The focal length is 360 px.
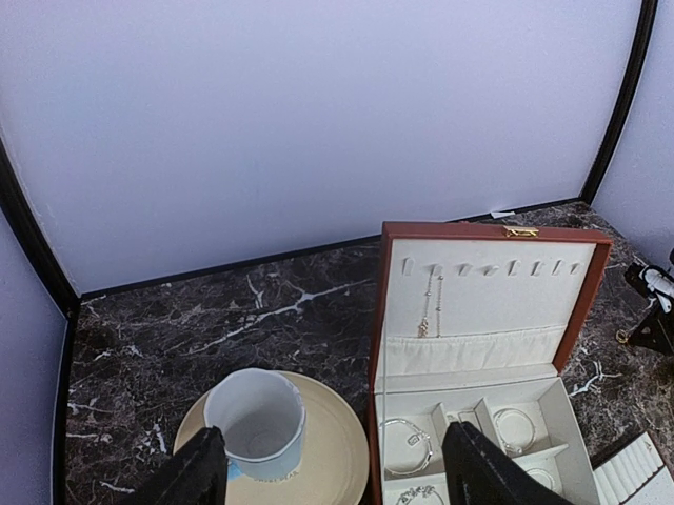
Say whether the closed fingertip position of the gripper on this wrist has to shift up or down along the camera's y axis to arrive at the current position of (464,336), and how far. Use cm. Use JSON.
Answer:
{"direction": "down", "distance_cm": 2.7}

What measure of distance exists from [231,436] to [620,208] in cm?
98.1

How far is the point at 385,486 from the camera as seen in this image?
0.982 feet

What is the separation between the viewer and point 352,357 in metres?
0.44

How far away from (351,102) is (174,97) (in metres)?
0.23

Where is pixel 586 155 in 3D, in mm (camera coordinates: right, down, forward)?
(633, -243, 708)

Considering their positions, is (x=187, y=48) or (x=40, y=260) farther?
(x=40, y=260)

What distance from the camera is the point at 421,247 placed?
28.9cm

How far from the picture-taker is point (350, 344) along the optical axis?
453 millimetres

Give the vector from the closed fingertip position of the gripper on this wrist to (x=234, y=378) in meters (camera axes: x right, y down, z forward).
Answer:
(-0.082, 0.052, 0.197)

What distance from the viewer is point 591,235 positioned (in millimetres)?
284

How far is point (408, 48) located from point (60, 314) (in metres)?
0.68

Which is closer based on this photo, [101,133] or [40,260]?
[101,133]

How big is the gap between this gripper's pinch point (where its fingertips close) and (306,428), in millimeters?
294

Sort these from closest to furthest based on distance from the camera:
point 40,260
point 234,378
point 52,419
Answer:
point 234,378, point 52,419, point 40,260

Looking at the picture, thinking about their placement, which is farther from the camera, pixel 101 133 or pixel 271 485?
pixel 101 133

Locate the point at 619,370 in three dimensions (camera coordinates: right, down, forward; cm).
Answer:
(44.0, 17.6, 40.2)

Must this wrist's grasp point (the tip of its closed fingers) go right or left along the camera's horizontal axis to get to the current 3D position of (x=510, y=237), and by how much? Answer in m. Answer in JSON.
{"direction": "right", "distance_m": 0.147}

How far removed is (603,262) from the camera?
0.938 feet

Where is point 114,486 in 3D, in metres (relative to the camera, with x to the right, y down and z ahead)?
(-0.233, 0.253, 0.289)

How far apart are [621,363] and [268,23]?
0.68 meters

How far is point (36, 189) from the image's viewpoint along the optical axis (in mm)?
383

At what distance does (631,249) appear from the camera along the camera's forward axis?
24.34 inches

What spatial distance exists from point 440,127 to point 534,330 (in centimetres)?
35.2

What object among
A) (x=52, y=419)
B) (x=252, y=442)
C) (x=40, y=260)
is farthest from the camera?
(x=40, y=260)

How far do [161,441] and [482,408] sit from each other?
0.36m

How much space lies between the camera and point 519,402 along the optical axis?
1.217 feet
